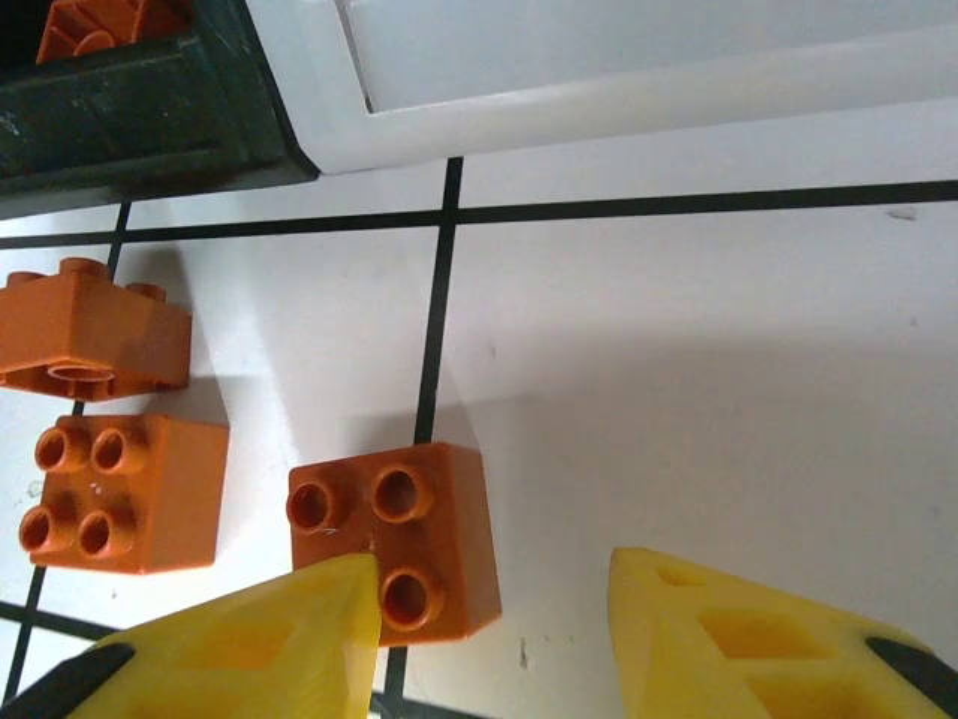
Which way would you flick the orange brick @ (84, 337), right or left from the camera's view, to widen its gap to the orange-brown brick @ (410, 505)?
left
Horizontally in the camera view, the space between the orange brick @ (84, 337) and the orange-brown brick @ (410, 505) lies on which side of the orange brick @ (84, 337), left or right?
right
